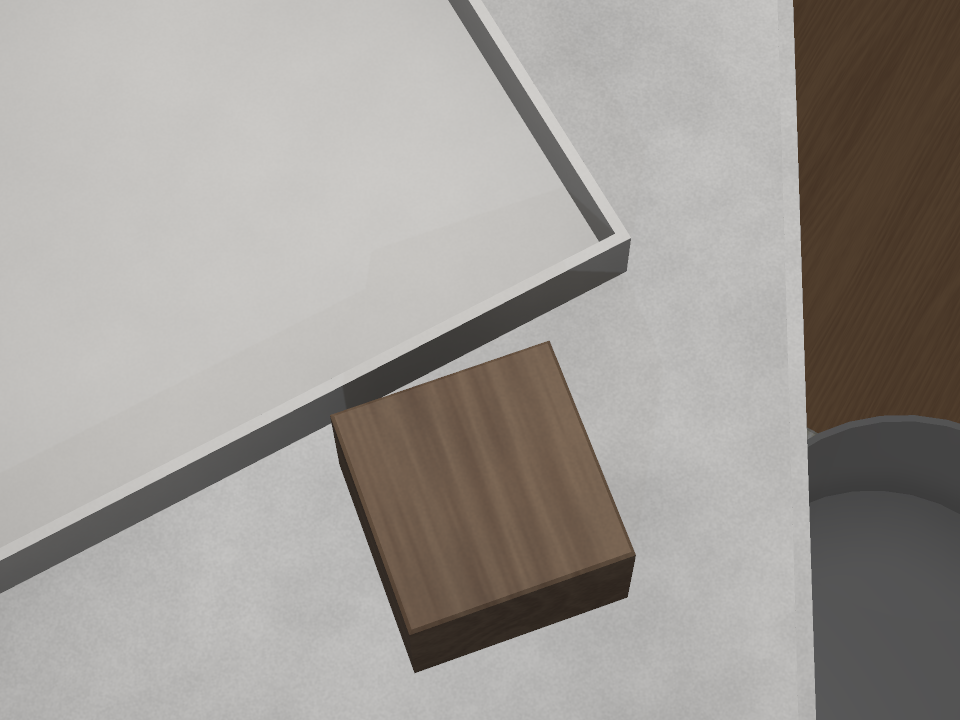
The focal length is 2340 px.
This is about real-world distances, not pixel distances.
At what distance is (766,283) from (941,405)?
1.252 m

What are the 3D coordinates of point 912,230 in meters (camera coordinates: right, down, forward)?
(0.341, -0.102, 1.842)

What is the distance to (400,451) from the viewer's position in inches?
20.33

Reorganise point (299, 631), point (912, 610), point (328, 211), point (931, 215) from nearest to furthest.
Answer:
1. point (299, 631)
2. point (328, 211)
3. point (912, 610)
4. point (931, 215)

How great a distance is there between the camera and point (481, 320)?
0.549 metres

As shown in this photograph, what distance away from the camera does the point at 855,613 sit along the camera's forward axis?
109.7 centimetres

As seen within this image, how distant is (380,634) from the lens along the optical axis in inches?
21.20

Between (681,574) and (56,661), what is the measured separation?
0.478 ft

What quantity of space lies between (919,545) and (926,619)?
3.6cm

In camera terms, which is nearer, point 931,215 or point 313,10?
point 313,10

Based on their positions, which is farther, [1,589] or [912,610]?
[912,610]

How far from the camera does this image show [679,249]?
0.573 m

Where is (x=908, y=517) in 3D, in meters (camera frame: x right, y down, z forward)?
(0.204, 0.075, 1.114)

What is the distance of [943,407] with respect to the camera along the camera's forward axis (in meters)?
1.788

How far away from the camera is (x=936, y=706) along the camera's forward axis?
108.1 centimetres

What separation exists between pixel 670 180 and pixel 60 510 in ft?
0.555

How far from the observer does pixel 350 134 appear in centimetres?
58.2
